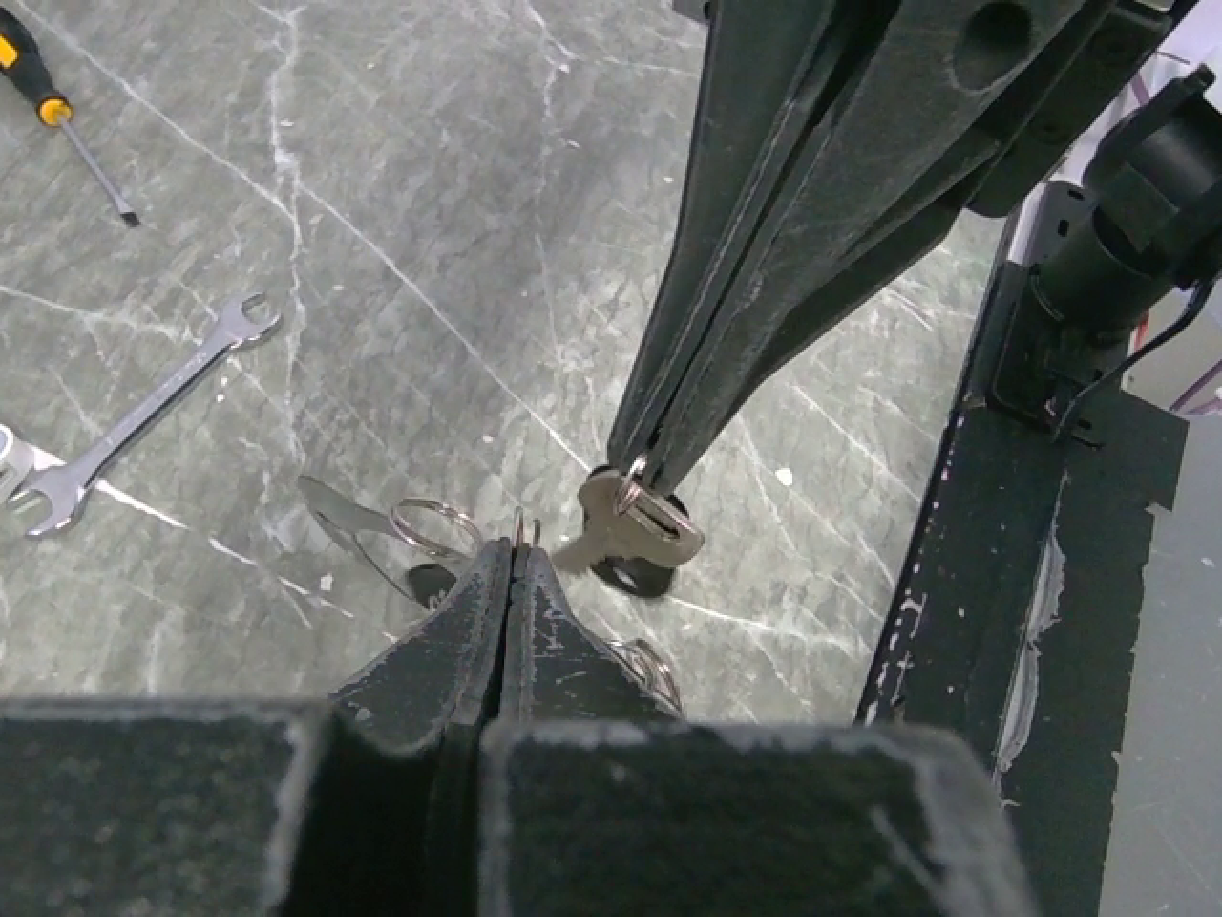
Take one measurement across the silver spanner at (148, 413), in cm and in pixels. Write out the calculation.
Actual span ≈ 13.8 cm
Edges: (48, 501), (253, 321)
Apparent span = √((253 - 48)² + (501 - 321)²) = 273 px
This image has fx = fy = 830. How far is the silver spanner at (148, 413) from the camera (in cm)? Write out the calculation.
Depth = focal length × actual span / apparent span = 830 × 13.8 / 273 = 42.0 cm
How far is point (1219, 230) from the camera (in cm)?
39.0
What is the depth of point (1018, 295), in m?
0.51
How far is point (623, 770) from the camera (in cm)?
3.2
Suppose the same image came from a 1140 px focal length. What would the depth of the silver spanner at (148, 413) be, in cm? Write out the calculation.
Depth = focal length × actual span / apparent span = 1140 × 13.8 / 273 = 57.6 cm
